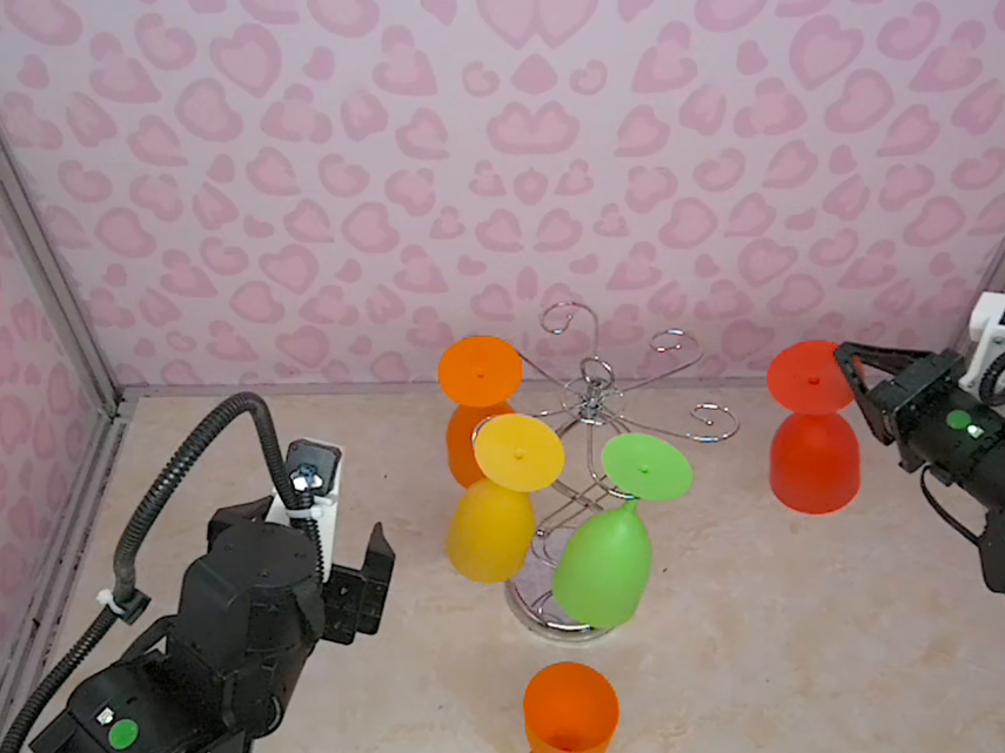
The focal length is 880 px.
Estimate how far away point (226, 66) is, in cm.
92.4
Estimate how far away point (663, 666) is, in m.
0.963
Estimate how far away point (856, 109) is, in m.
0.964
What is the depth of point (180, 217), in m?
1.057
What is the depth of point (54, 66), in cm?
91.9
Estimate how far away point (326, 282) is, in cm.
113.1
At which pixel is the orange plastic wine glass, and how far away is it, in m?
(568, 703), 0.776 m
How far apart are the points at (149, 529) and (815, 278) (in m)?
0.973
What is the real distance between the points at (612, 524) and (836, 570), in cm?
43.6
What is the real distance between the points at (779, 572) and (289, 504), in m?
0.702
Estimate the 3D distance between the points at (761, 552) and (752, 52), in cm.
55.9
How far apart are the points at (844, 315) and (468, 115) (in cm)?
57.1
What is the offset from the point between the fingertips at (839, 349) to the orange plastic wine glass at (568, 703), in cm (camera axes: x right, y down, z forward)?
-22.2, 30.7, 4.4
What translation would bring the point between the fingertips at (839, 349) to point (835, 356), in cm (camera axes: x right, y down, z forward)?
-0.4, 0.6, 0.0
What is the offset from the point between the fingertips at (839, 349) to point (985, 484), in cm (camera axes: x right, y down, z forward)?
5.3, 10.9, -11.9
